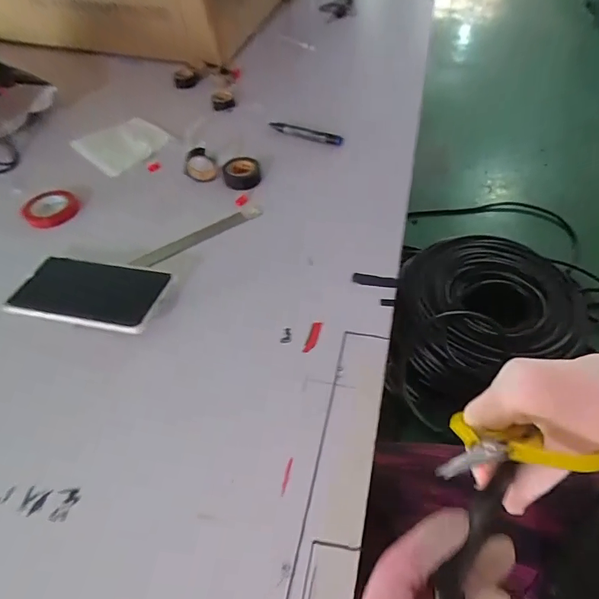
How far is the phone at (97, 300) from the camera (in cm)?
44.8
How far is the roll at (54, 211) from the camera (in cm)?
54.3
